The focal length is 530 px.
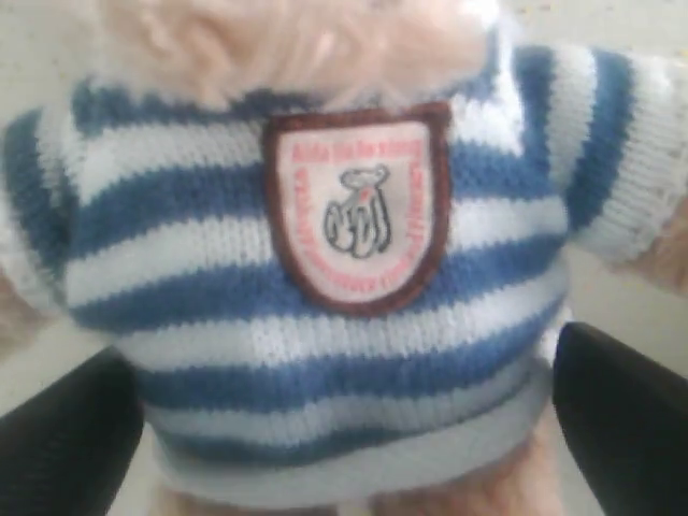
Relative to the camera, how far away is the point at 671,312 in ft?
0.712

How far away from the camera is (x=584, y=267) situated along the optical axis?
209 millimetres

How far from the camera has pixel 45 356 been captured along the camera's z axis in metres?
0.197

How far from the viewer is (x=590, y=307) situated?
0.698ft

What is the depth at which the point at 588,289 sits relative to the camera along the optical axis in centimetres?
21.1

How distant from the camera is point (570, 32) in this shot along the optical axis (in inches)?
7.29

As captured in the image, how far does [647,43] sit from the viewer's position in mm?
189

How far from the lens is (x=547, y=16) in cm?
18.3
